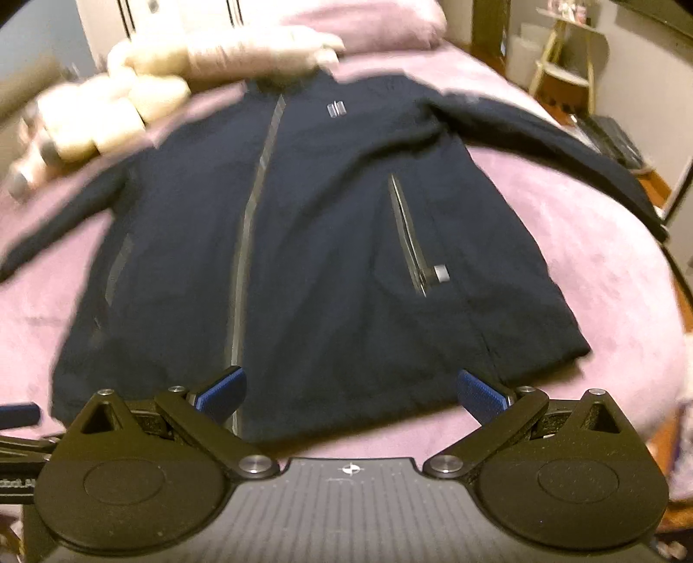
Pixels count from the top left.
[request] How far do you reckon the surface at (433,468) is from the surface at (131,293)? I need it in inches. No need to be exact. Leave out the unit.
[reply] 14
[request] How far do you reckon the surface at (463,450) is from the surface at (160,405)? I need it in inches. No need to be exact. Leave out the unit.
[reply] 3
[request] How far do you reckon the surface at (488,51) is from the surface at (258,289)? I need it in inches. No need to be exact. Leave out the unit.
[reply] 148
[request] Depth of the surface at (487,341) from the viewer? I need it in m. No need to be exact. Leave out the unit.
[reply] 0.25
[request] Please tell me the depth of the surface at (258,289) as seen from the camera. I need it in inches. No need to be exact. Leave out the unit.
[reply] 12
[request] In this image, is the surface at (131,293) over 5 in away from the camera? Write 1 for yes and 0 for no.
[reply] 1
